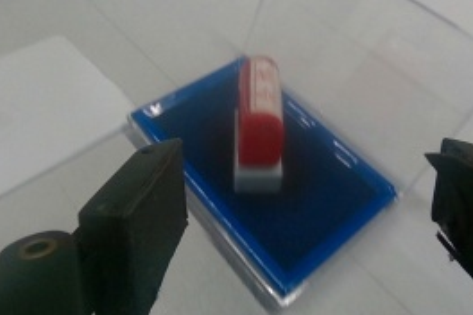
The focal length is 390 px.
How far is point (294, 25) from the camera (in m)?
0.274
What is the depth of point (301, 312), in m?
0.181
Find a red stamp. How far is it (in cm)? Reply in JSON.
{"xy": [258, 120], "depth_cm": 16.4}
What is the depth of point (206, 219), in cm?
20.2
